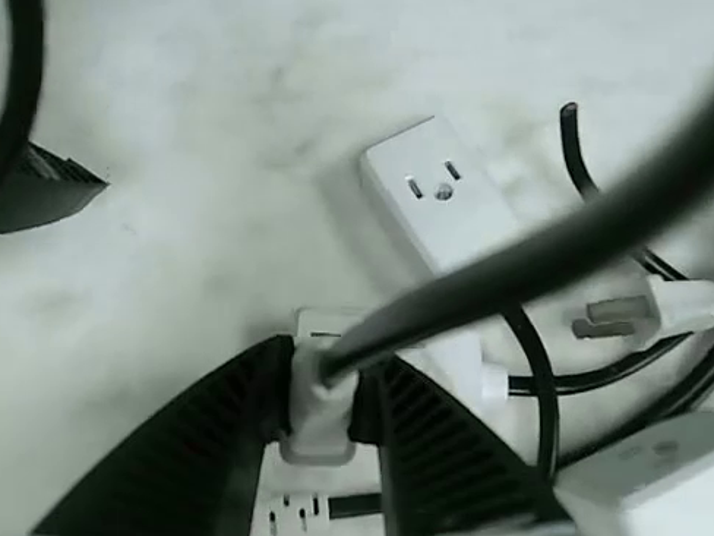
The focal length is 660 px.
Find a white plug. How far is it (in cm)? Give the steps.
Position in the image: (667, 309)
Endpoints: (671, 281), (687, 333)
Size in the image = √((687 - 671)² + (333 - 281)²) = 54 px
Physical size ≈ 1.4 cm
Depth = focal length × physical size / size in the image = 660 × 1.4 / 54 = 17.1 cm
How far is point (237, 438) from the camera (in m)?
0.100
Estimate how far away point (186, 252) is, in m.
0.195
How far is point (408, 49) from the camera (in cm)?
22.3
